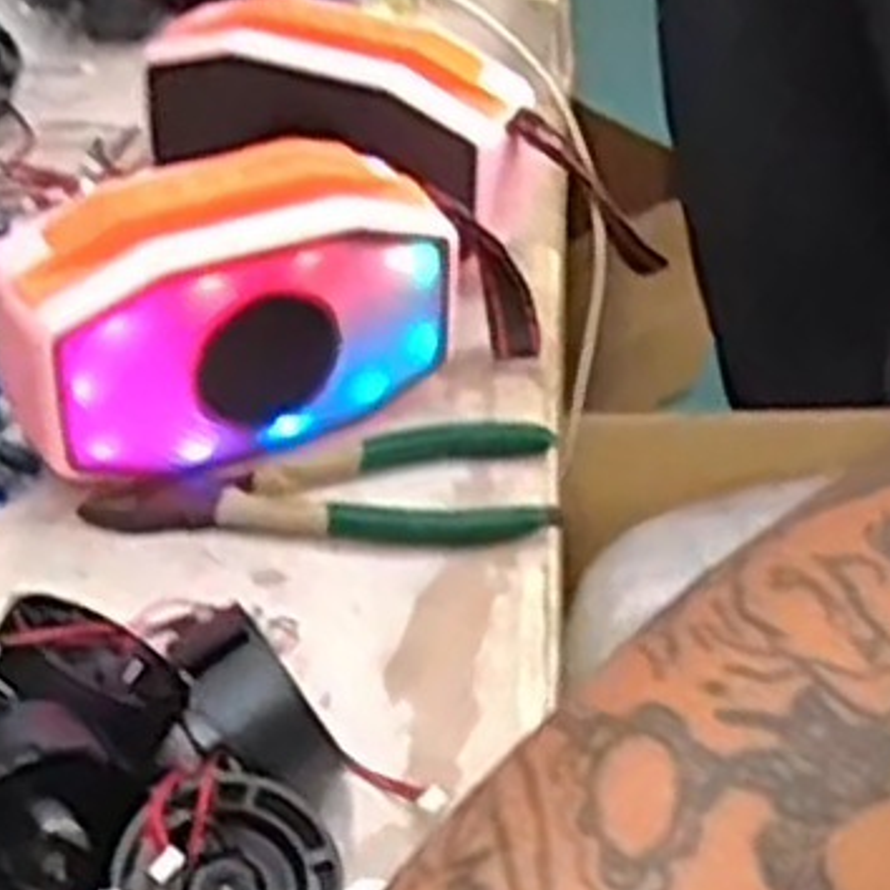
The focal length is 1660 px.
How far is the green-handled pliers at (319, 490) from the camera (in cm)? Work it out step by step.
Edges: (79, 511), (554, 478)
True size across the line of sight: about 15.6 cm
Apparent size = sqrt((554 - 79)^2 + (511 - 478)^2) = 476 px
Distance from the camera = focal length * true size / apparent size = 1660 * 15.6 / 476 = 54.4 cm
